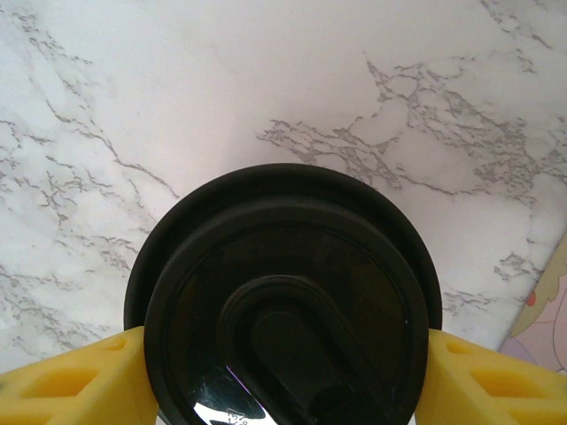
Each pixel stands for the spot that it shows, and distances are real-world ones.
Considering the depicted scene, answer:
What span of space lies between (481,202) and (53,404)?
156 mm

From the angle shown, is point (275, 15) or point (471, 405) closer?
point (471, 405)

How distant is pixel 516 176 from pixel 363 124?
0.067 m

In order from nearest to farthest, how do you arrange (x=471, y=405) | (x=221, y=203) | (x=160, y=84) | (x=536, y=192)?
(x=471, y=405), (x=221, y=203), (x=536, y=192), (x=160, y=84)

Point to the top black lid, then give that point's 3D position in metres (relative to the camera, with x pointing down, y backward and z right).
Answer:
(283, 310), at (0.022, -0.079, 0.000)

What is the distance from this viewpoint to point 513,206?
145mm

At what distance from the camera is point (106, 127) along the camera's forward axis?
6.70 inches

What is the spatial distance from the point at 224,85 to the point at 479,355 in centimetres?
14.3

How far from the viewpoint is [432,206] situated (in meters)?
0.150

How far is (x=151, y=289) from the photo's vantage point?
3.64 inches

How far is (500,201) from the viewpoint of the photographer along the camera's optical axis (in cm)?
14.6

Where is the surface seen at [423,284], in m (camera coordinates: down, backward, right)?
(0.018, -0.092, 0.037)

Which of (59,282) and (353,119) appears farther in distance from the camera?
(59,282)

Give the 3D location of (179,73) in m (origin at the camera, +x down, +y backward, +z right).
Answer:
(-0.067, -0.164, -0.049)

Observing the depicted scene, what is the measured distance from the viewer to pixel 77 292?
17.6 centimetres

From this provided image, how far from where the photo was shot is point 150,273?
0.091 metres

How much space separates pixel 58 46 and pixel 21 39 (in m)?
0.021

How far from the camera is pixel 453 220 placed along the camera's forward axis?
0.489 ft
